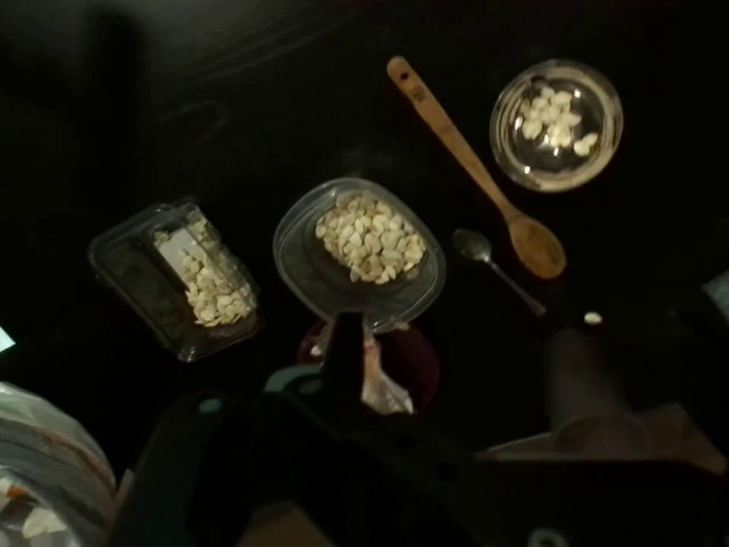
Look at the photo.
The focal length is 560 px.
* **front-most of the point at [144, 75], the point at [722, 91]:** The point at [722, 91].
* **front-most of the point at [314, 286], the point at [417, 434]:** The point at [417, 434].
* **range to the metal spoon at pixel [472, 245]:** 25.0 in.
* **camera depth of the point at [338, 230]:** 25.1 in.
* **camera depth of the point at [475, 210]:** 24.4 in.
